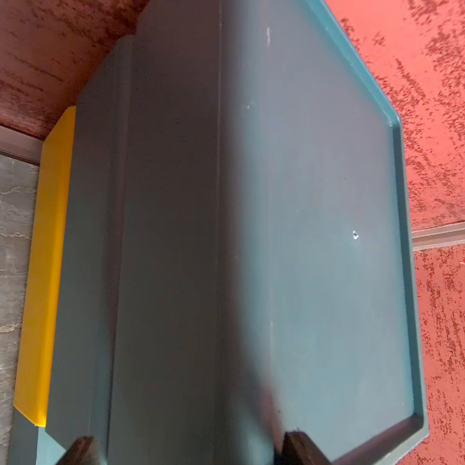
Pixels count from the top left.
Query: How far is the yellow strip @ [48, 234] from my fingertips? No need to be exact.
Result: 176mm.
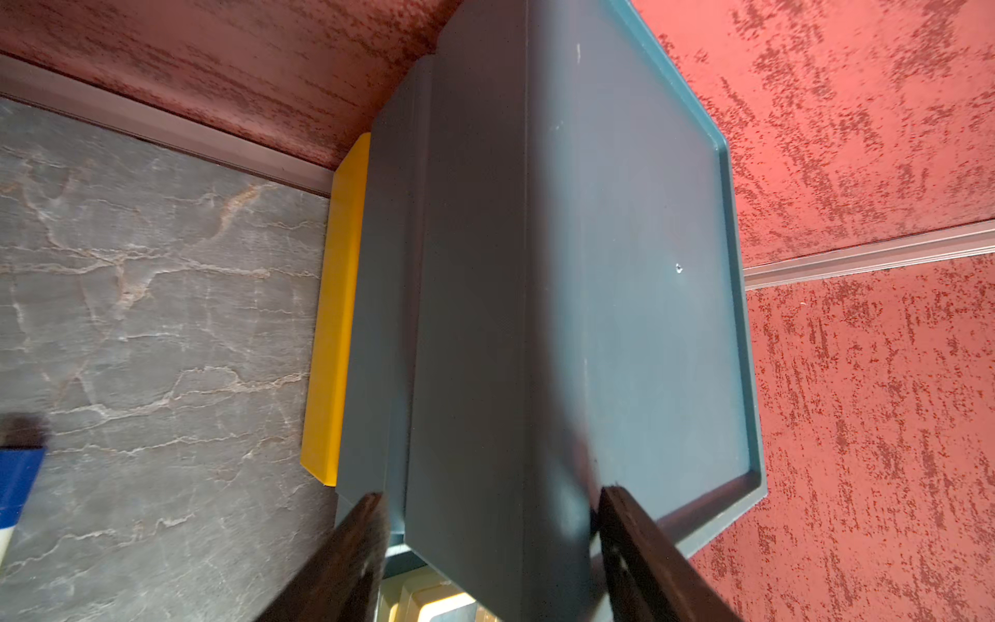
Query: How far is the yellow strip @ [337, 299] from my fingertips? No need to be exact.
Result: 166mm.
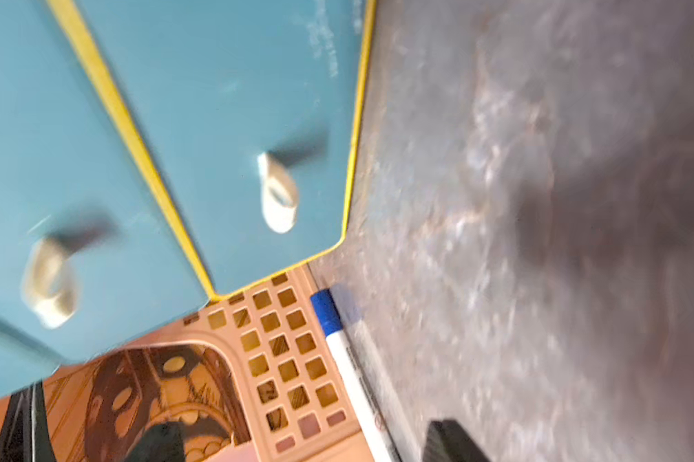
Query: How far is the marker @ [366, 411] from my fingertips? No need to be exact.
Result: 253mm.
